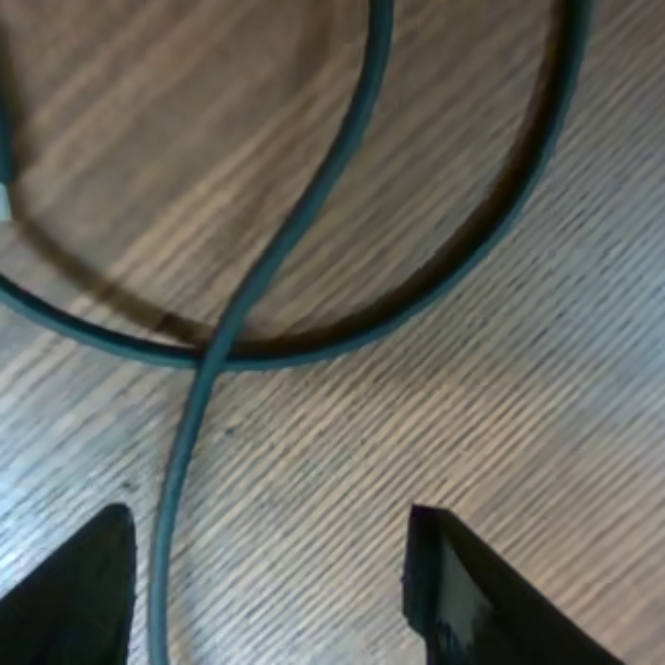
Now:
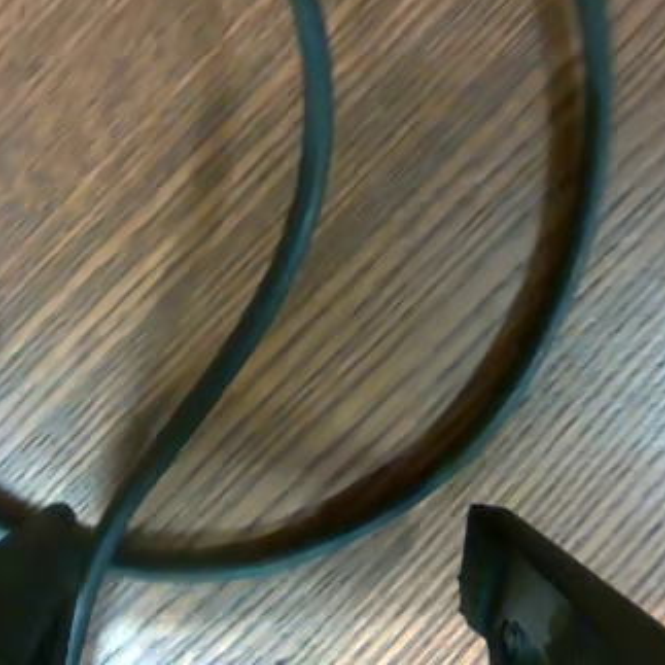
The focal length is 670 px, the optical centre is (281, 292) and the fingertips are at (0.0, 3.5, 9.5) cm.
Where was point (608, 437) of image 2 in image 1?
[511, 254]
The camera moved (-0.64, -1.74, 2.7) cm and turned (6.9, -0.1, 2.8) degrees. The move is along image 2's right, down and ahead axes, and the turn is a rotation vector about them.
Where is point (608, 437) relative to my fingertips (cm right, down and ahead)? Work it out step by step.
In image 1: (511, 254)
Lens distortion: small
Corrected for the turn = (511, 254) rotated by (-6.9, 0.1, -2.8) degrees = (512, 324)
Disparity in y = 324 − 437 = -113 px
Pixels from centre = 324 − 292 = 32 px
Depth = (focal length × move down − pixels from centre × move ahead) / disparity = (670 × (-1.74) − 32 × 2.7) / (-113) = (-1165.8 − 86.4) / (-113) = -1252.2 / (-113) = 11.1 cm
Right of the camera = (x − centre x) × depth / focal length = (608 − 281) × 11.1 / 670 = 5.4 cm
Down from the camera = (y − centre y) × depth / focal length = (437 − 292) × 11.1 / 670 = 2.4 cm
Offset = (right, down, depth) − fingertips = (5.4, 2.4, 11.1) − (0.0, 3.5, 9.5) = (5.4, -1.1, 1.6) cm
Between the fingers? no
